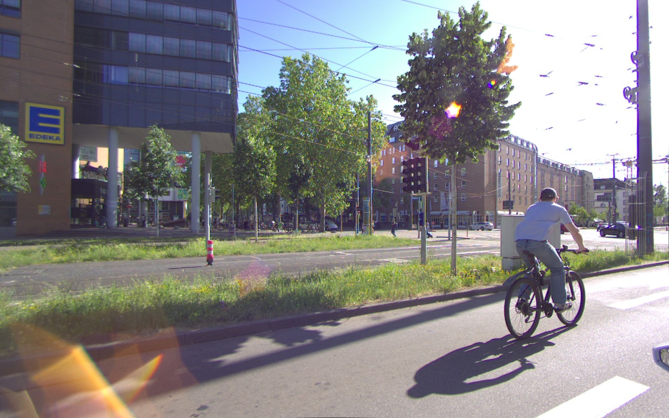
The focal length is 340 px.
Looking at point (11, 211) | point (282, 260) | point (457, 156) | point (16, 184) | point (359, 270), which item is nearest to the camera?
point (457, 156)

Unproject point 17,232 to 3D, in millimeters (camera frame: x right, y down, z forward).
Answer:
(-25301, 1614, 27144)

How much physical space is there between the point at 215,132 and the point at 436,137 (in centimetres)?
3204

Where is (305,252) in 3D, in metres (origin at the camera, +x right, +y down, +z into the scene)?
(-1.43, 1.77, 15.30)

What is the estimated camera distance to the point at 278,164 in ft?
121

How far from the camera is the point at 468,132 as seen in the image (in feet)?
25.0

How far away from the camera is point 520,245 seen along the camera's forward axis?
406cm

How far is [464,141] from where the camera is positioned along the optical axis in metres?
8.23

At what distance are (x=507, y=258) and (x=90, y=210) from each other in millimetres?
39616

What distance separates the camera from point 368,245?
19.3m

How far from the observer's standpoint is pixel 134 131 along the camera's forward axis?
35.4m

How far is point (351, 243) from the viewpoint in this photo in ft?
68.3

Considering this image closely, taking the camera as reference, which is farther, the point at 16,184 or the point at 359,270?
the point at 16,184

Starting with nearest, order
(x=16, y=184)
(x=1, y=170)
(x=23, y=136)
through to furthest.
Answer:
(x=1, y=170)
(x=16, y=184)
(x=23, y=136)

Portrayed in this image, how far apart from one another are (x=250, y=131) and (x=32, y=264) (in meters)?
11.4

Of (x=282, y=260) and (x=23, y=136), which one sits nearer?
(x=282, y=260)

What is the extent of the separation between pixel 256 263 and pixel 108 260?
5.56m

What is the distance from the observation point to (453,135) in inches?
307

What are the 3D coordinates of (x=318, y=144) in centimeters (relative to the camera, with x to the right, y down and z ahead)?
(-200, -692, 3666)

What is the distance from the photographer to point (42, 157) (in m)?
27.9

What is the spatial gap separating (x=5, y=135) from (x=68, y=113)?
1975 cm

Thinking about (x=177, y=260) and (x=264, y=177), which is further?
(x=264, y=177)

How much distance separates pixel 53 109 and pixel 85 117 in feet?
12.1
